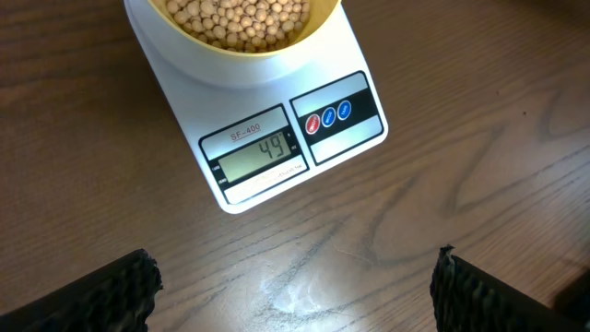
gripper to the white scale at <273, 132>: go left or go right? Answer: The white scale at <273, 132>? left.
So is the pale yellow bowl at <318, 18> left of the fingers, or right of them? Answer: Right, judging by the image.
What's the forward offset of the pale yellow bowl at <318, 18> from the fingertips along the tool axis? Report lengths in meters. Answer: That'd be 0.130 m.
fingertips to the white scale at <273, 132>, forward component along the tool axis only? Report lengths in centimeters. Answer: 14.2 cm in the pointing direction.
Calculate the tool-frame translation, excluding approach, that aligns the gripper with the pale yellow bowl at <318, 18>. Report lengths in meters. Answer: Shift 0.013 m to the right and 0.073 m up.
